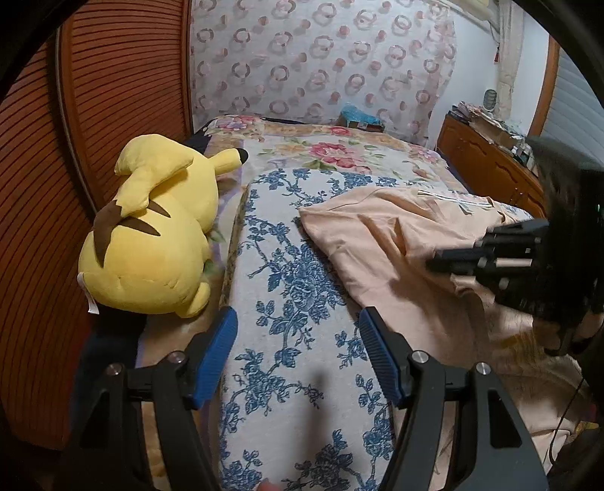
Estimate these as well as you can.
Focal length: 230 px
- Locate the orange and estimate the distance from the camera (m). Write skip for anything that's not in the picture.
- skip
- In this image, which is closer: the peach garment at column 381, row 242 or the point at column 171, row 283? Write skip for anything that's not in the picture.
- The peach garment at column 381, row 242
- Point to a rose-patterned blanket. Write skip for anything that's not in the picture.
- column 332, row 155
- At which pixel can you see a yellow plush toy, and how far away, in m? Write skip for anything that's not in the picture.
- column 151, row 234, 0.304 meters
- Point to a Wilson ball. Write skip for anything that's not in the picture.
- skip
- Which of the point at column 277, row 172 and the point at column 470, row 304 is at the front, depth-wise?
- The point at column 470, row 304
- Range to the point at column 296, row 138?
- 1.079 meters
